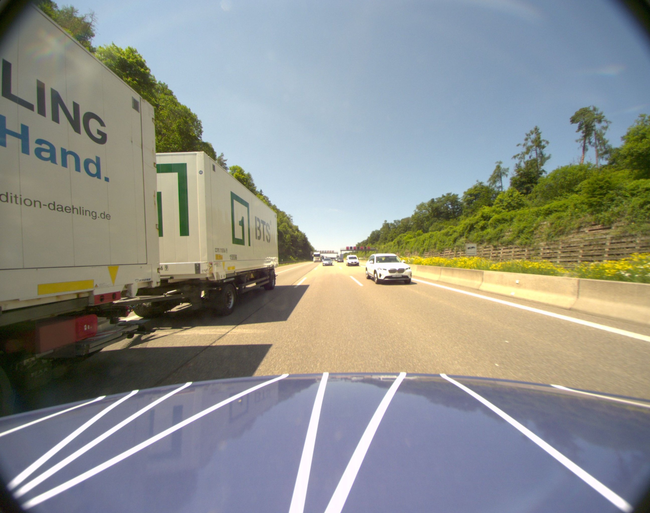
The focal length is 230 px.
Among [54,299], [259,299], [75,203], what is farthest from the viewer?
[259,299]

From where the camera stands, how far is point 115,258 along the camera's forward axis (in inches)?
116

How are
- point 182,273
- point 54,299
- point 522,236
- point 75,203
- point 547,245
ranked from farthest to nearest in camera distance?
point 522,236 > point 547,245 > point 182,273 > point 75,203 > point 54,299

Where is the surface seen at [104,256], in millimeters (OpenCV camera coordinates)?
(-2736, -28, 2818)

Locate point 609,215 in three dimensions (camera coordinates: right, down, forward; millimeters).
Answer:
(30406, -4713, 24537)

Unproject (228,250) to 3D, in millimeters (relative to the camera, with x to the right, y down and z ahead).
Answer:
(-2719, -228, 6312)

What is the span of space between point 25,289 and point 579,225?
1644 inches

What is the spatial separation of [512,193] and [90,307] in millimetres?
61773

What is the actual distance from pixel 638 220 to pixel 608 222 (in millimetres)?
2555

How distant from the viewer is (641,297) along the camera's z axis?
15.0 ft

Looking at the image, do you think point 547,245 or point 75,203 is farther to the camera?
point 547,245

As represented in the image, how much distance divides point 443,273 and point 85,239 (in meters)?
13.5

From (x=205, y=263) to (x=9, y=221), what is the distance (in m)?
3.23

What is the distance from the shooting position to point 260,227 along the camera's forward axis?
9401mm

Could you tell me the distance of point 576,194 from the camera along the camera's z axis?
3335 cm

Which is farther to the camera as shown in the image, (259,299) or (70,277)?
(259,299)

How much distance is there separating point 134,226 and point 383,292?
29.6 ft

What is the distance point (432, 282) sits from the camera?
1317 cm

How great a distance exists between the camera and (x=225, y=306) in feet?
20.2

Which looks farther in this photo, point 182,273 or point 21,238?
point 182,273

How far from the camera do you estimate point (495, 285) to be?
849 cm

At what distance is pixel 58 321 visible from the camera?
2368 millimetres

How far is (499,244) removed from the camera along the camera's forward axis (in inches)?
1558
